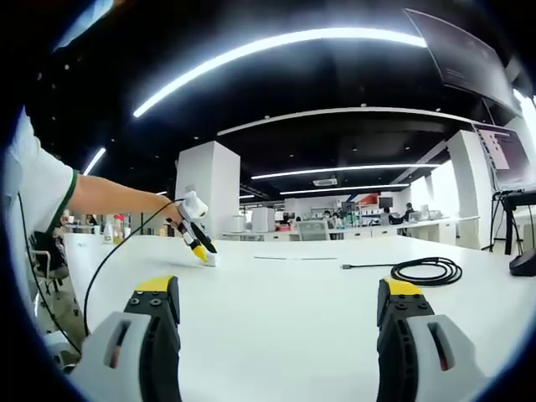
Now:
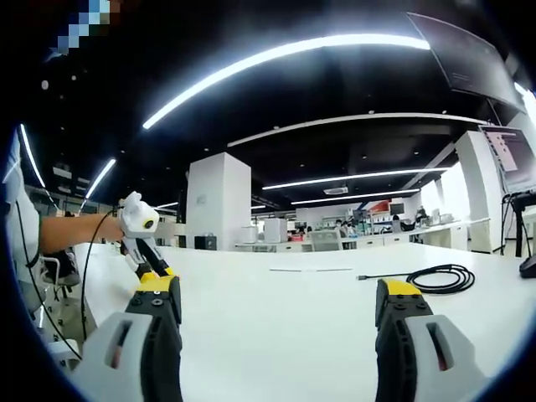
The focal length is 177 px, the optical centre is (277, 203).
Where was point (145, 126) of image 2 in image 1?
[135, 114]
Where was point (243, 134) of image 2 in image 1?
[233, 123]
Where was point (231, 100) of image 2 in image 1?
[222, 88]
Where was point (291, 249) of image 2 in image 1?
[278, 238]
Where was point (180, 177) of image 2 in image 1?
[169, 165]
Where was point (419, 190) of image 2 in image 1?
[408, 185]
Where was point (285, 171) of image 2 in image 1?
[274, 161]
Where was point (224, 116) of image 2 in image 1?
[214, 105]
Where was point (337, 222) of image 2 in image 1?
[326, 213]
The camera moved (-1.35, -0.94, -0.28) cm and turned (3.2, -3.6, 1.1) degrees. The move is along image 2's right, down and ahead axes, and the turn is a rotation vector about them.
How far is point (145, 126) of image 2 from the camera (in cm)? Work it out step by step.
In image 1: (135, 114)
Lens distortion: too large to triangulate
Depth by eye ≈ 216.1 cm
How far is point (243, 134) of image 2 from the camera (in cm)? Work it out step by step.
In image 1: (233, 123)
Lens distortion: too large to triangulate
Depth by eye ≈ 320.1 cm
